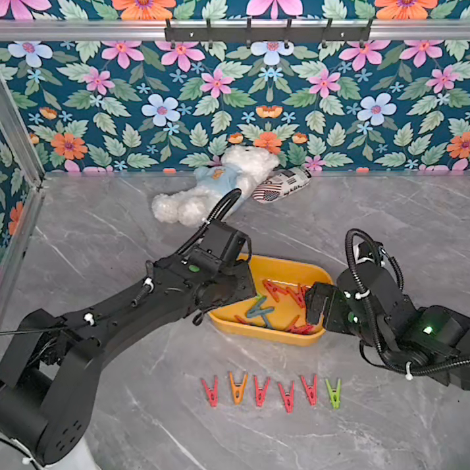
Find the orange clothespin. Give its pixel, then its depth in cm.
(237, 390), 87.2 cm
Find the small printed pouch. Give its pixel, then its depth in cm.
(284, 180), 116.4 cm
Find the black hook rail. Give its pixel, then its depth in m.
(209, 35), 0.950 m
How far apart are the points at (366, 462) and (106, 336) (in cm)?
54.7
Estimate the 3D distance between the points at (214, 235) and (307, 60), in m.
0.509
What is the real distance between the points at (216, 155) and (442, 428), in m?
0.766
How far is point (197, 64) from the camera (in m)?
1.029
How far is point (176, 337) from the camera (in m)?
0.954
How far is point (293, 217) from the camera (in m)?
1.139
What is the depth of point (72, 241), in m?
1.107
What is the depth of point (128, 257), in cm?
107.4
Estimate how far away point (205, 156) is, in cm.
122.5
